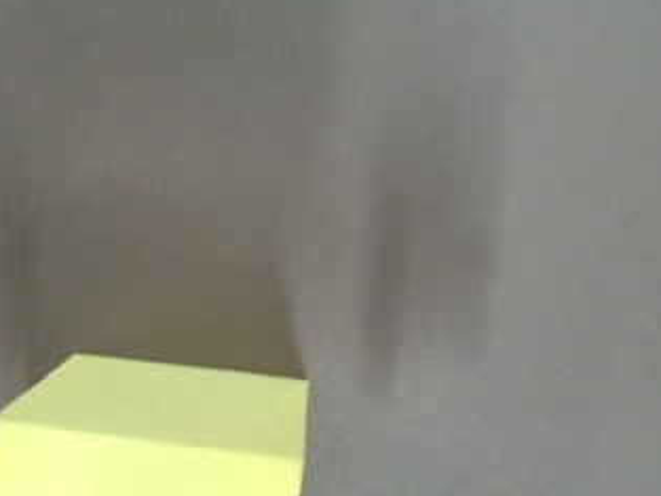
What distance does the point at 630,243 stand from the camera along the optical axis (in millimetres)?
211

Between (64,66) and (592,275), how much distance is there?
0.469ft

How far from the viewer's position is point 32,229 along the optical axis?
20.7cm

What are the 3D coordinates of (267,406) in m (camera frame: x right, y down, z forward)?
(-0.015, 0.036, 0.185)

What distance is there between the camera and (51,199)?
0.677 ft

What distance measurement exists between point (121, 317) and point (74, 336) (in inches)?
0.53

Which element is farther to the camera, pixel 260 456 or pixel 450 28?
pixel 450 28

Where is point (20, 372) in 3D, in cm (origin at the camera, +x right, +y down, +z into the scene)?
(-8.3, 3.3, 21.0)

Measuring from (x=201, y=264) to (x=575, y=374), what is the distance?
0.100 m

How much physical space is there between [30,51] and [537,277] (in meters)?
0.140

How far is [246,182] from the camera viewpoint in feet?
0.679

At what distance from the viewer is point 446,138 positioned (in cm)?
20.7

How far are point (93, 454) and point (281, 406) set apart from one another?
0.050 meters

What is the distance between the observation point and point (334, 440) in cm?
21.4

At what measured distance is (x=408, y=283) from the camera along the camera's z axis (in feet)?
0.691

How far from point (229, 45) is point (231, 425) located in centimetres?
9.4

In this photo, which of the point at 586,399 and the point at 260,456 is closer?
the point at 260,456

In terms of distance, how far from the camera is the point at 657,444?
216 mm

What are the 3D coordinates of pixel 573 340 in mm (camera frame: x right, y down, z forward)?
(61, 24, 213)

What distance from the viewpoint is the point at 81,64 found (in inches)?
8.01

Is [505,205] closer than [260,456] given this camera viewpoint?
No
